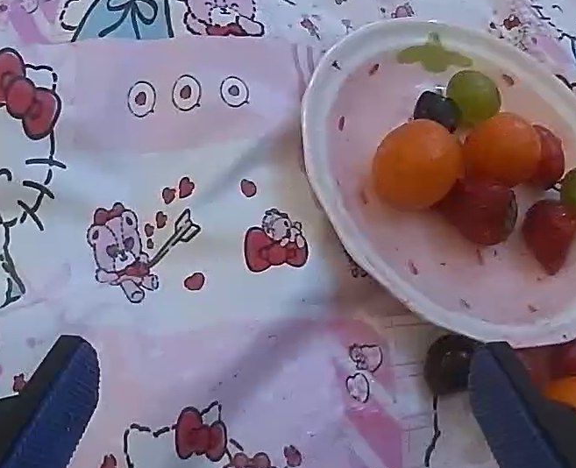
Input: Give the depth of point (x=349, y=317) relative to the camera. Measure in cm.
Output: ~23.0 cm
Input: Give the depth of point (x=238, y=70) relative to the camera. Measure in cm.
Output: ~25.7 cm
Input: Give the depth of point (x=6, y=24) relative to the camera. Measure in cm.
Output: ~22.6 cm
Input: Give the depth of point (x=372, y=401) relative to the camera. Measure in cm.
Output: ~21.3 cm
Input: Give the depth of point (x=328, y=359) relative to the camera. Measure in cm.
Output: ~21.8 cm
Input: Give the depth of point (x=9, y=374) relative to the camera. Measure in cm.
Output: ~16.9 cm
